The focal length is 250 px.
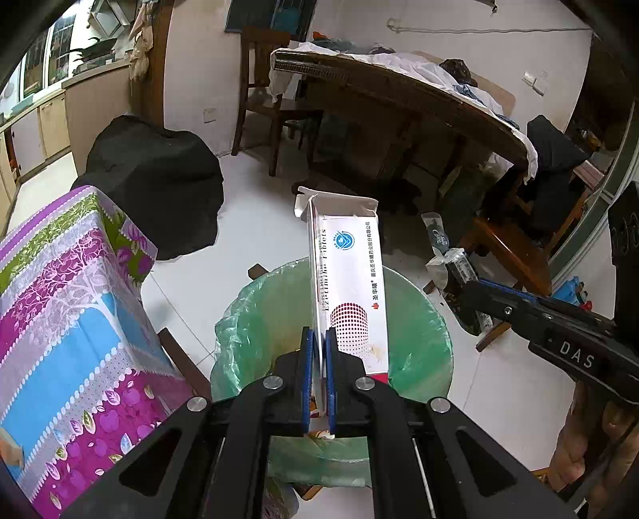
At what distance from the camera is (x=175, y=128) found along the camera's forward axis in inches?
41.72

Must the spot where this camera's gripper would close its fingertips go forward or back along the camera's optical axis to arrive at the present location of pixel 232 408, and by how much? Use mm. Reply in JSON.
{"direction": "back", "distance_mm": 66}

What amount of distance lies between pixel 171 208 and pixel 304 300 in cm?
86.5

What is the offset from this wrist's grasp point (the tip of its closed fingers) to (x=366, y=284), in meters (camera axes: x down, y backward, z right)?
(-0.028, -0.012, 0.028)

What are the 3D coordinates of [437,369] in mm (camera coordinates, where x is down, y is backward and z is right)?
(113, -249, 139)

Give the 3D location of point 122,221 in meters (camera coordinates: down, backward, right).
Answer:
(-0.104, -0.374, -0.399)

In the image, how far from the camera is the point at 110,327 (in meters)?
0.160

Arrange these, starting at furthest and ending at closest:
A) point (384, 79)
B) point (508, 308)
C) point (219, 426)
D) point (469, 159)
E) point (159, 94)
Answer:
point (469, 159)
point (159, 94)
point (384, 79)
point (508, 308)
point (219, 426)

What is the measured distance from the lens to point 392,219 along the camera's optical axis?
52.34 inches

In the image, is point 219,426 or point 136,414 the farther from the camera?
point 136,414

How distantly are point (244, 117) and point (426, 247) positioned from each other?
4.572ft

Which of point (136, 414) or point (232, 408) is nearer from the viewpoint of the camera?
point (232, 408)

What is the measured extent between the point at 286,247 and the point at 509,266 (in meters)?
0.875

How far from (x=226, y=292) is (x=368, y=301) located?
30.05 inches

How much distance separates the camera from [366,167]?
3.617 ft

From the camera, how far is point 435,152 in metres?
1.389

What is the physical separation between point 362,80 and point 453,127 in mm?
268

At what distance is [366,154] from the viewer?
1063 millimetres

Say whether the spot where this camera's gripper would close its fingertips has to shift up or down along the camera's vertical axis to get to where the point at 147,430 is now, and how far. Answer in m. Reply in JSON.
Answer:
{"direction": "down", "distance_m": 0.082}

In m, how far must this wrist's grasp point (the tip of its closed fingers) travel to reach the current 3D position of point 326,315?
0.013

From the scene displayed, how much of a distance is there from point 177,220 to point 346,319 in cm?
99.3

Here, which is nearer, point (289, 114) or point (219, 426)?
point (219, 426)

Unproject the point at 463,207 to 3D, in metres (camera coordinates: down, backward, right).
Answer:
(-0.370, -1.176, 0.815)

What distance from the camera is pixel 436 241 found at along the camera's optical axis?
0.505 feet

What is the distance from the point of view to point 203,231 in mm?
944

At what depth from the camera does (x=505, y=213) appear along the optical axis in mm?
880

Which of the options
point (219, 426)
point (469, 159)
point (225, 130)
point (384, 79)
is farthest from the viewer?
point (225, 130)
